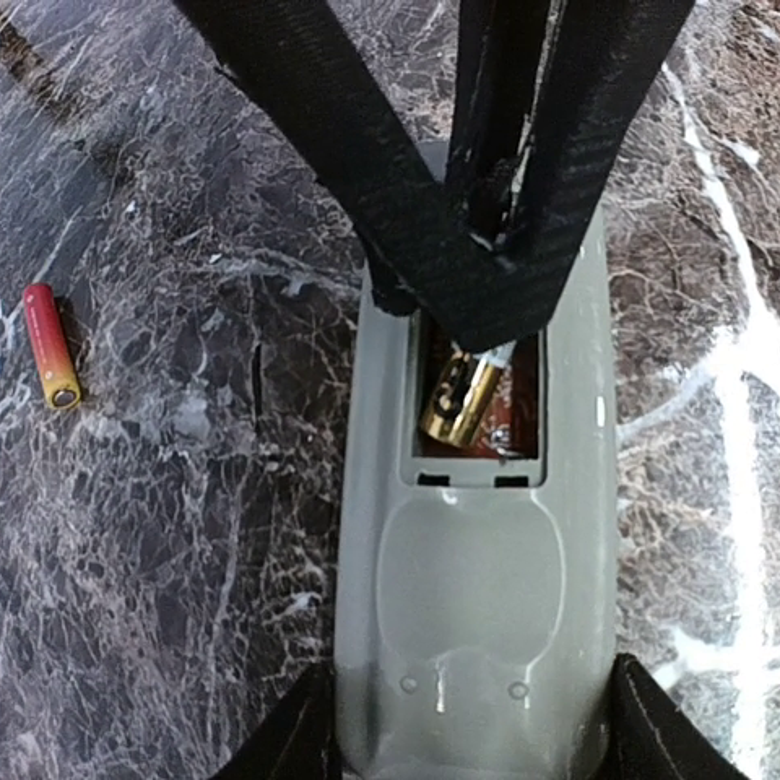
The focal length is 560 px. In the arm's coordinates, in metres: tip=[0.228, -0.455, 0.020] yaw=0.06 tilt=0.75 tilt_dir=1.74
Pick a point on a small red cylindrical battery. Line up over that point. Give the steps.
Small red cylindrical battery: at (62, 394)
Going straight down, the gripper lands at: (472, 688)
Error right in the picture ≈ -0.106 m
Error up in the picture ≈ 0.062 m
Picture right, in the arm's axes = (cos(yaw), sin(yaw)) = (cos(0.06), sin(0.06)) = (0.998, 0.060)
Picture up, in the arm's axes = (-sin(yaw), cos(yaw)) = (-0.060, 0.998)
Move = error right * picture right + error up * picture up = -0.106 * (0.998, 0.060) + 0.062 * (-0.060, 0.998) = (-0.110, 0.056) m
New position = tip + move = (0.228, -0.455) + (-0.110, 0.056) = (0.118, -0.399) m
Length of the move = sqrt((-0.110)^2 + 0.056^2) = 0.123 m
Lined up to begin with (within 0.02 m)? 0.123 >= 0.02, so no
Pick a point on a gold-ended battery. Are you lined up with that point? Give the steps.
Gold-ended battery: at (463, 390)
Going straight down, the gripper lands at: (472, 688)
Error right in the picture ≈ 0.001 m
Error up in the picture ≈ 0.053 m
Picture right, in the arm's axes = (cos(yaw), sin(yaw)) = (cos(0.06), sin(0.06)) = (0.998, 0.060)
Picture up, in the arm's axes = (-sin(yaw), cos(yaw)) = (-0.060, 0.998)
Move = error right * picture right + error up * picture up = 0.001 * (0.998, 0.060) + 0.053 * (-0.060, 0.998) = (-0.002, 0.053) m
New position = tip + move = (0.228, -0.455) + (-0.002, 0.053) = (0.226, -0.402) m
Length of the move = sqrt((-0.002)^2 + 0.053^2) = 0.053 m
Lined up (within 0.02 m)? 0.053 >= 0.02, so no
